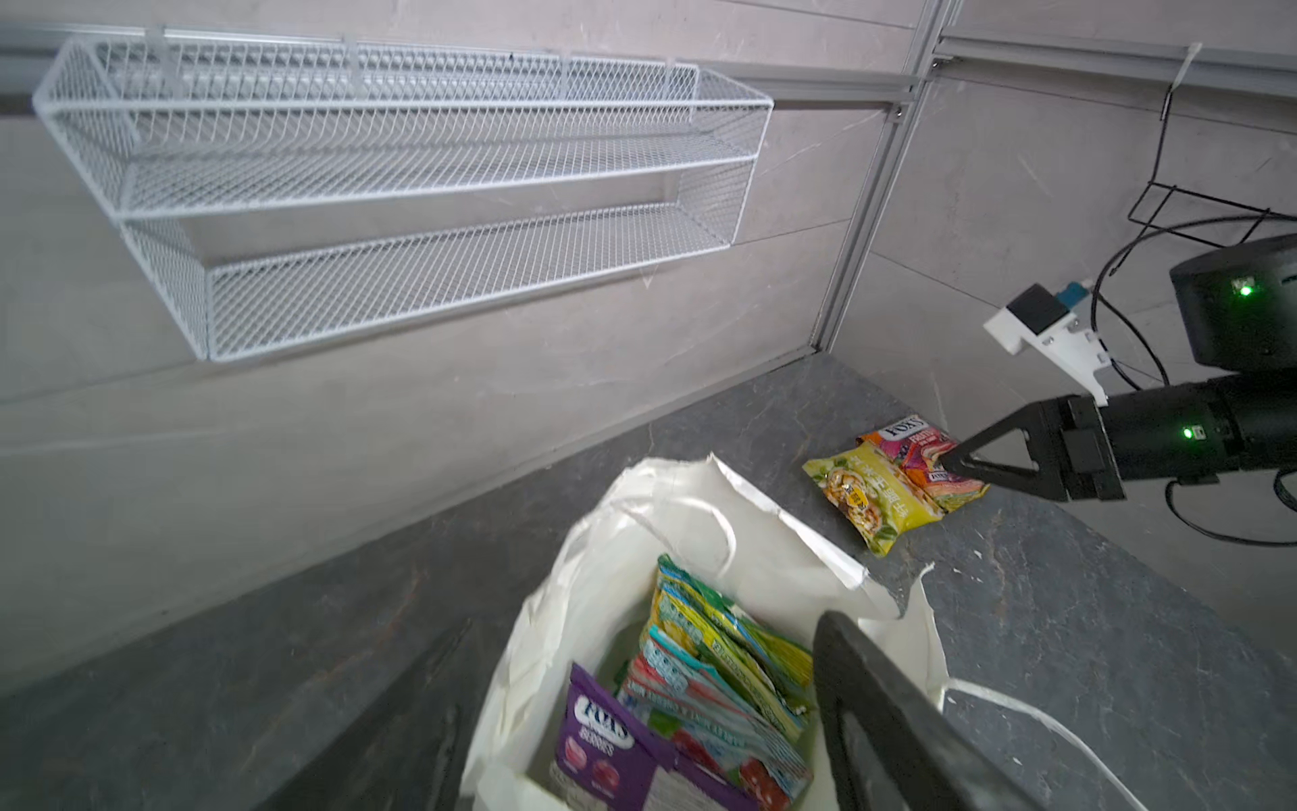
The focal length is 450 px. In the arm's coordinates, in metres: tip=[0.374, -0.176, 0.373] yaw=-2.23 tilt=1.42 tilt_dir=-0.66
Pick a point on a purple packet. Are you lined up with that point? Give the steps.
Purple packet: at (619, 770)
Spot straight below the gripper: below the image
Offset right in the image ≈ -0.001 m
Offset up in the image ≈ 0.055 m
Image right, in the arm's axes = (cos(yaw), sin(yaw)) = (cos(-2.23), sin(-2.23)) = (-0.612, -0.790)
Image up, in the arm's axes = (-sin(yaw), cos(yaw)) = (0.790, -0.612)
Move = offset right * image right + offset up * image up = -0.001 * (-0.612, -0.790) + 0.055 * (0.790, -0.612) = (0.044, -0.033) m
Goal = tip + move = (0.374, -0.176) + (0.044, -0.033) = (0.418, -0.209) m
Length of the move = sqrt(0.044^2 + (-0.033)^2) = 0.055 m
Lined up (within 0.02 m)? 0.055 >= 0.02, so no
